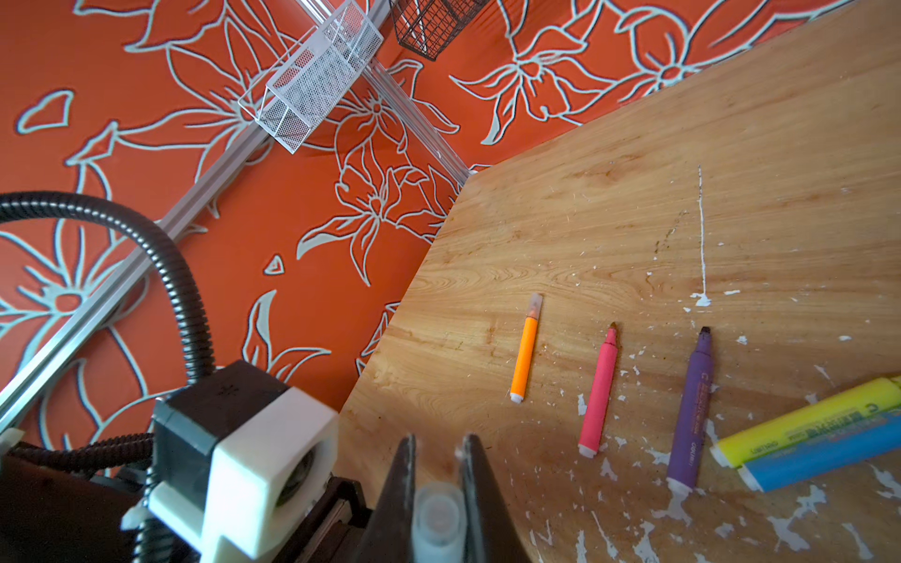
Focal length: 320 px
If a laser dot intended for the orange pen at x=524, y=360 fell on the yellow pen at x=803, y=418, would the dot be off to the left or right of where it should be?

right

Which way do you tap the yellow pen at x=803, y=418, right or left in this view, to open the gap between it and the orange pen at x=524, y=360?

right

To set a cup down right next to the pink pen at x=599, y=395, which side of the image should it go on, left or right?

right

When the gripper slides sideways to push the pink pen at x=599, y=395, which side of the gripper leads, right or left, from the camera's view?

right

